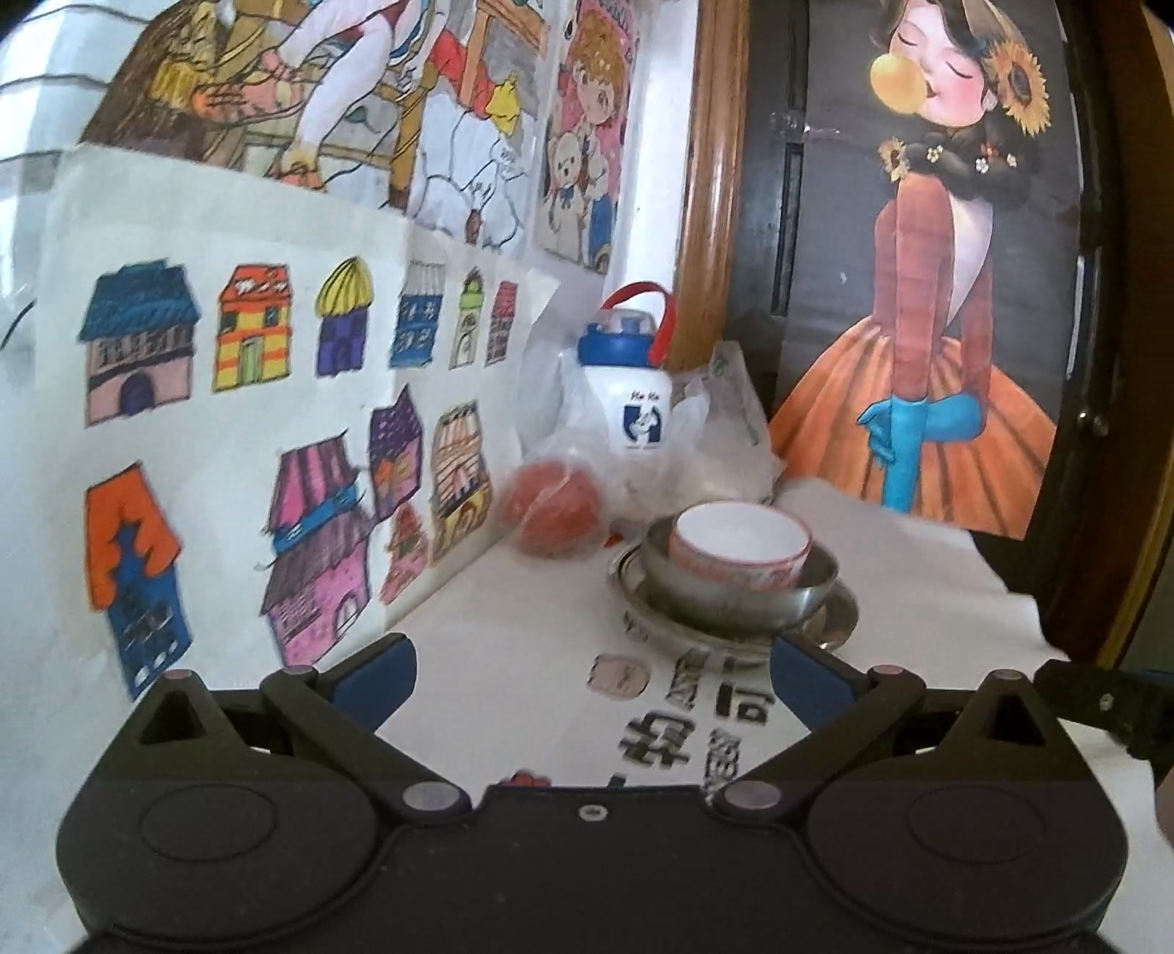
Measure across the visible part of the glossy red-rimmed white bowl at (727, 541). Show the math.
Physical span ≈ 8.3 cm
Edge pixels: (673, 526), (805, 559)
Span in pixels = √((805 - 673)² + (559 - 526)²) = 136 px
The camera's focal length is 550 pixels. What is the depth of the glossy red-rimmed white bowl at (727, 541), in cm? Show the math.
Distance from the camera = focal length × physical span / span in pixels = 550 × 8.3 / 136 = 33.6 cm
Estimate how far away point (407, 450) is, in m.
0.301
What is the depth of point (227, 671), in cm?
18.7
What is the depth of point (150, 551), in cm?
14.5
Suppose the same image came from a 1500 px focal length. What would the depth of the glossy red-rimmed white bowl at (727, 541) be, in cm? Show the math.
Distance from the camera = focal length × physical span / span in pixels = 1500 × 8.3 / 136 = 91.5 cm
